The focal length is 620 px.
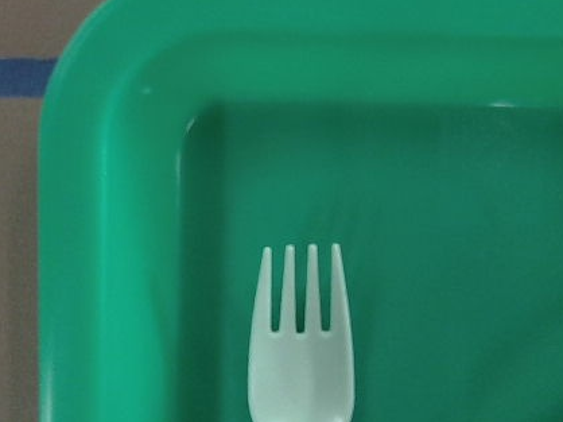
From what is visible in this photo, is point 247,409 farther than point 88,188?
Yes

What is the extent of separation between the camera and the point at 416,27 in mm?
130

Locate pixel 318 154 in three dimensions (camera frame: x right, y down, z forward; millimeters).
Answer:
(9, -14, 160)

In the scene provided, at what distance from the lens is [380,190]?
0.526 feet

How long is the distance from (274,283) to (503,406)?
6.8 centimetres

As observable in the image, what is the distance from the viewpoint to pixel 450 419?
0.165 m

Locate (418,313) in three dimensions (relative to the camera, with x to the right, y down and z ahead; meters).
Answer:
(0.035, 0.027, 0.163)

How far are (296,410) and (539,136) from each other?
0.297ft

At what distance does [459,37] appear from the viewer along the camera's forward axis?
131 millimetres

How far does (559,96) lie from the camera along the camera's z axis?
15.4 cm

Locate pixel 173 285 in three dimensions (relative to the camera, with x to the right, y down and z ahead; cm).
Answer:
(-2.8, 1.9, 16.3)

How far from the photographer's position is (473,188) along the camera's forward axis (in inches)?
6.29

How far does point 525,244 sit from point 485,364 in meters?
0.033

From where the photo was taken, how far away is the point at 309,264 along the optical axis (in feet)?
0.530

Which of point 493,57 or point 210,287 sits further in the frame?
point 210,287

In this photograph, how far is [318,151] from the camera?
16.0 centimetres

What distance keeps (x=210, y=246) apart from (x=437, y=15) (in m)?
0.078

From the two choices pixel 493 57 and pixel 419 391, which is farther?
pixel 419 391

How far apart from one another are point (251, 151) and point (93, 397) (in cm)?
7.1

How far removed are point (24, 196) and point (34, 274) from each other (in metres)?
0.021

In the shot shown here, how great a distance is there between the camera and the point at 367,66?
146 mm
